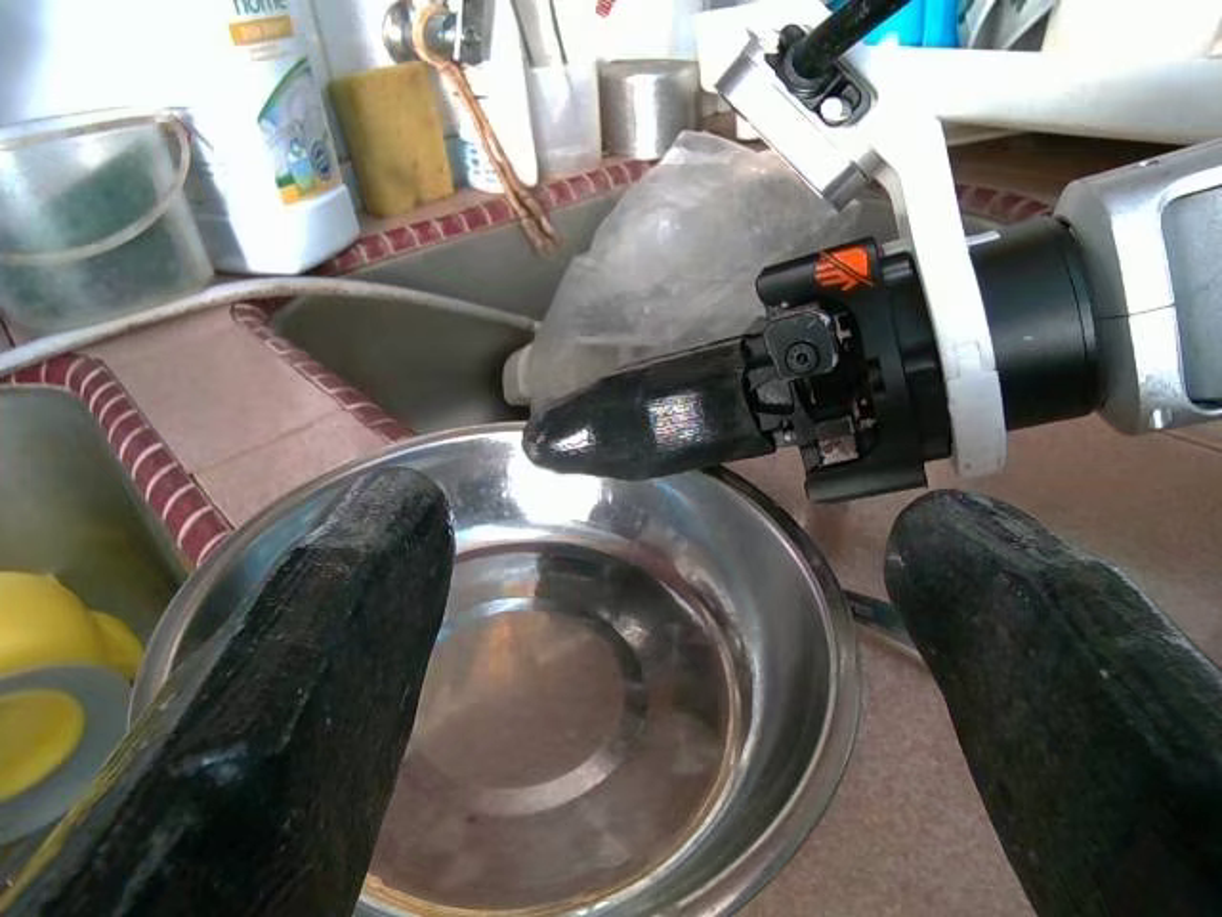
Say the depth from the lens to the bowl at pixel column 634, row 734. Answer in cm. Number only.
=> 17.6
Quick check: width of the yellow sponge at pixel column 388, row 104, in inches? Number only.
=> 2.6
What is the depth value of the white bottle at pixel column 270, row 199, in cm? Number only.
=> 42.6
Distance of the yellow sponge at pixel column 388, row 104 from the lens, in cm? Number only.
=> 51.6
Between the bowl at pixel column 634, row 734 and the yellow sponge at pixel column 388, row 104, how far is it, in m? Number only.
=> 0.480
